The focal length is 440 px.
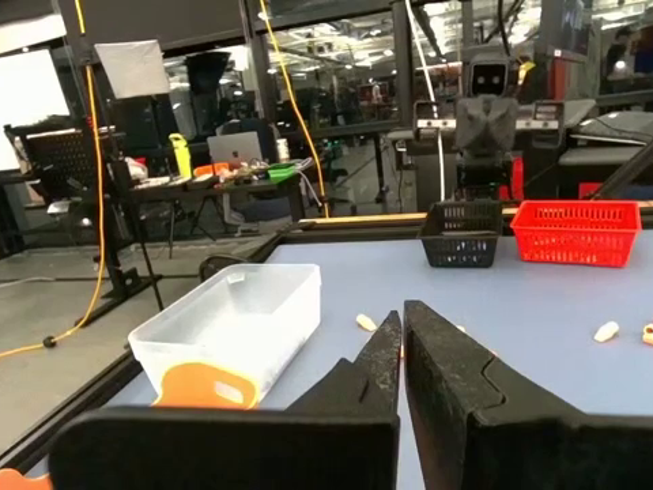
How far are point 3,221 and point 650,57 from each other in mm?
5667

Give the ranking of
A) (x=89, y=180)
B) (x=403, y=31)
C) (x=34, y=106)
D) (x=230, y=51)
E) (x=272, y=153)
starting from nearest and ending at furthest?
1. (x=403, y=31)
2. (x=89, y=180)
3. (x=272, y=153)
4. (x=230, y=51)
5. (x=34, y=106)

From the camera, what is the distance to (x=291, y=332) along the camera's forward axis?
44.4 centimetres

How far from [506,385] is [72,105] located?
4.380 m

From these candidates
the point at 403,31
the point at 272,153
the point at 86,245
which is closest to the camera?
the point at 403,31

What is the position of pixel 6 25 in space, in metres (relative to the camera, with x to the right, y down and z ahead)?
(-2.554, -1.756, 3.652)

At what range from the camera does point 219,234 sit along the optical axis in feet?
13.336

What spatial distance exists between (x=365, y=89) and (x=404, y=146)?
2.553m

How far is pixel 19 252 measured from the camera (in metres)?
4.610

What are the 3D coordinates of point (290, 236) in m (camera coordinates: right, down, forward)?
(-0.066, -0.017, 0.832)

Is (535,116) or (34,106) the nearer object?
(535,116)

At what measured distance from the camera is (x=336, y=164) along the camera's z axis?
3793mm

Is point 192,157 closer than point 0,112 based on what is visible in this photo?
Yes

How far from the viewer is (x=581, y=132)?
100.2cm

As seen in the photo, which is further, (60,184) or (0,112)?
(0,112)

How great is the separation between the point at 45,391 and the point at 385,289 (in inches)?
84.58

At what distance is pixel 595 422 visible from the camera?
34mm

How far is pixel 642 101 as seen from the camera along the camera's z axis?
112.88 inches

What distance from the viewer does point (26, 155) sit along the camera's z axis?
2376 millimetres

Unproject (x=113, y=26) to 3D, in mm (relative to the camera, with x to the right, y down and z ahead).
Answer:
(-1655, -1703, 3517)

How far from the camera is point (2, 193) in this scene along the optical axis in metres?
4.457

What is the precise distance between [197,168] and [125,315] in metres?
1.023

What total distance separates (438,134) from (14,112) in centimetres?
440.4
